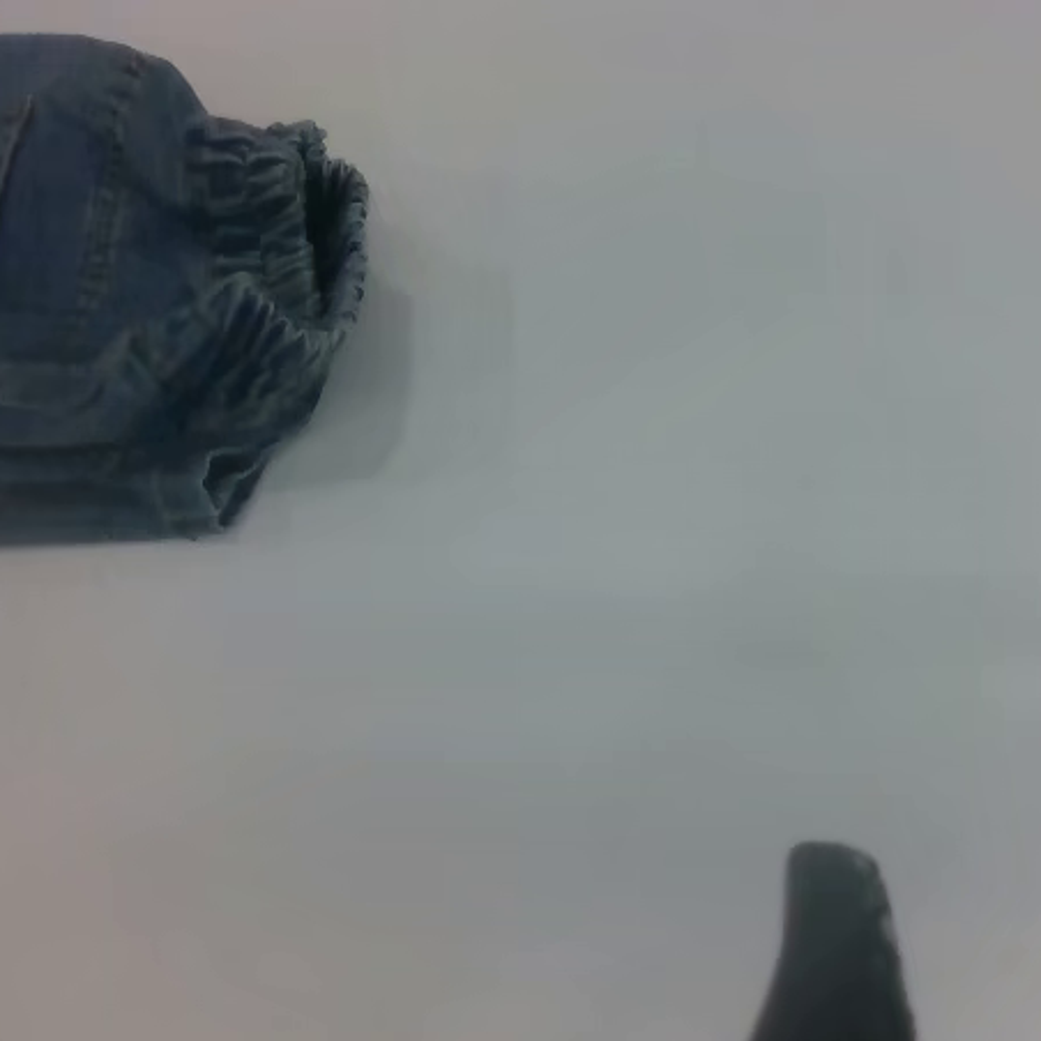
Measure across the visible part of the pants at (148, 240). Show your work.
Actual span ≈ 18.1 cm
Edges: (148, 56), (148, 537)
Span in pixels = 537 - 56 = 481 px
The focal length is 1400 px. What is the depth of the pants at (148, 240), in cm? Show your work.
Distance = focal length · actual span / span in pixels = 1400 · 18.1 / 481 = 52.7 cm
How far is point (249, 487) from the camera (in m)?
0.507
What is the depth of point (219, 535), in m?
0.498
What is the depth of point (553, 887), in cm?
42.9
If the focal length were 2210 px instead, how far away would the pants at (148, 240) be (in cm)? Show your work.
Distance = focal length · actual span / span in pixels = 2210 · 18.1 / 481 = 83.2 cm
